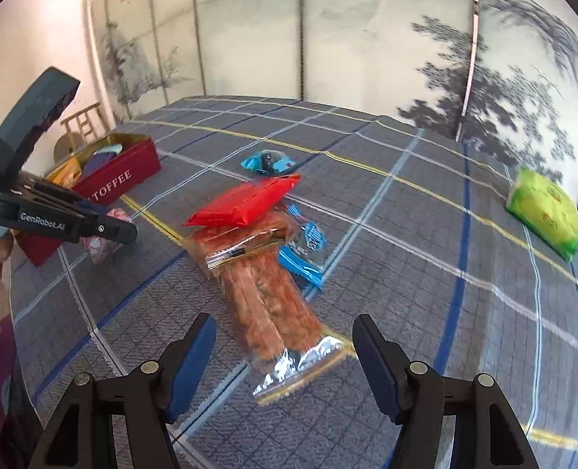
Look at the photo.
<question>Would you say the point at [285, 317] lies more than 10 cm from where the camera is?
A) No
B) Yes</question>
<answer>B)</answer>
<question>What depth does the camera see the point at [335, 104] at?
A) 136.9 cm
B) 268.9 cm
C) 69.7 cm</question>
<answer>C)</answer>
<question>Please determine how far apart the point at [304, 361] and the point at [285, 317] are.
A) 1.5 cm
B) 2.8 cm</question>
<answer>B)</answer>
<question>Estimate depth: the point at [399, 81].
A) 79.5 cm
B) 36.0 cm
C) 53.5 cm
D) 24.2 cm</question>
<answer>C)</answer>
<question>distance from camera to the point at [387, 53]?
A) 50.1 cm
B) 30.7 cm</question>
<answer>A)</answer>
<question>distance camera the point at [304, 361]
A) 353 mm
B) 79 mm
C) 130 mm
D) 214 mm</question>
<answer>C)</answer>
